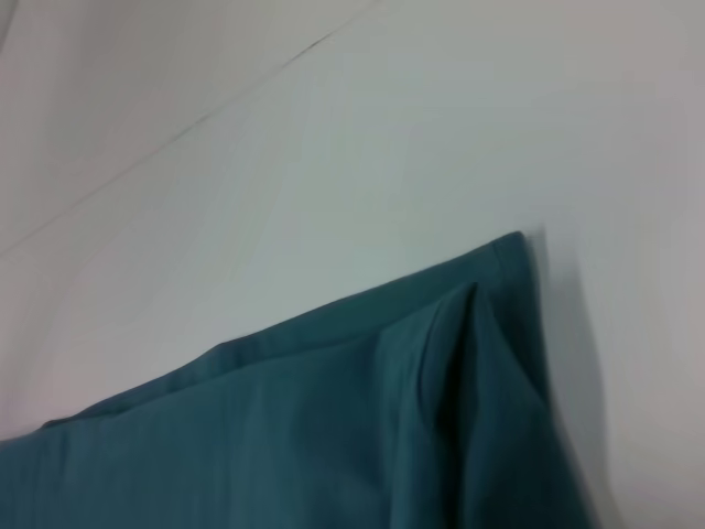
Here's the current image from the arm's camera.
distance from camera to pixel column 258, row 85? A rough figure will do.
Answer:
45 cm
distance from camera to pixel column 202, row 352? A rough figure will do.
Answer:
37 cm
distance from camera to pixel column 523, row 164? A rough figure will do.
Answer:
27 cm
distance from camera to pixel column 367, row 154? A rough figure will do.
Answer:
34 cm
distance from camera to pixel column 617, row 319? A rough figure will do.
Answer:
22 cm
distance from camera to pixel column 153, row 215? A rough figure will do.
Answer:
48 cm
